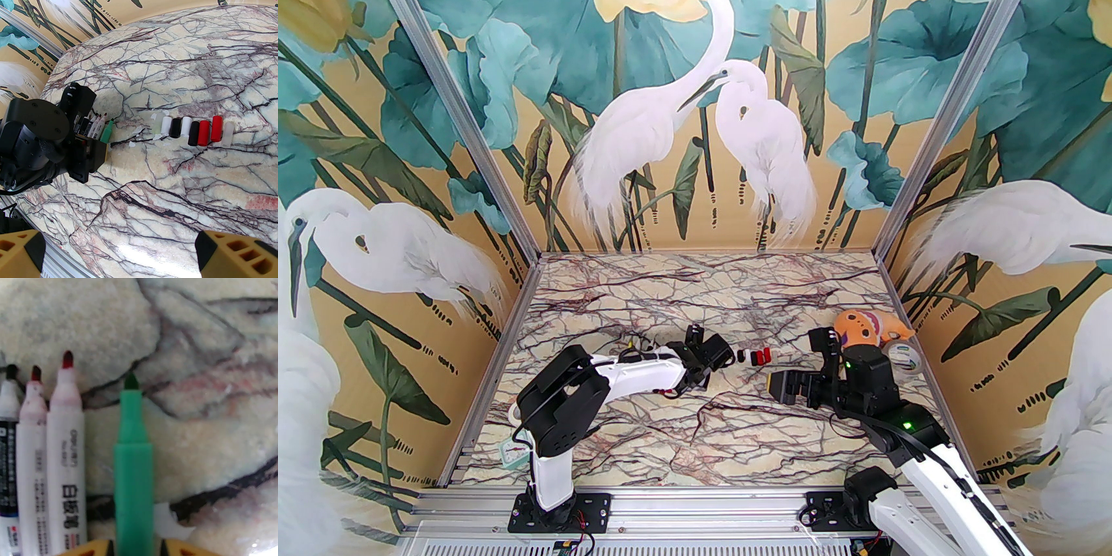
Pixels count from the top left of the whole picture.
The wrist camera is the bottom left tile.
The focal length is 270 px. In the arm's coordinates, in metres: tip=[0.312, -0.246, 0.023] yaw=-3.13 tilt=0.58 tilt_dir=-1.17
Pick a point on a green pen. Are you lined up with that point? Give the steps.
Green pen: at (133, 459)
Spot straight below the gripper: (124, 539)
Gap right in the picture ≈ 0.003 m
Gap up in the picture ≈ 0.030 m
Picture right, in the arm's axes = (cos(yaw), sin(yaw)) = (cos(-3.13), sin(-3.13)) = (-1.000, -0.012)
Picture up, in the arm's axes = (-sin(yaw), cos(yaw)) = (0.012, -1.000)
Move = gap right × picture right + gap up × picture up = 0.003 × (-1.000, -0.012) + 0.030 × (0.012, -1.000) = (-0.003, -0.030) m
Target = tip + move = (0.312, -0.246) + (-0.003, -0.030) = (0.309, -0.276) m
Length of the move = √((-0.003)² + (-0.030)²) = 0.030 m
Lined up (within 0.02 m)? 0.030 ≥ 0.02, so no
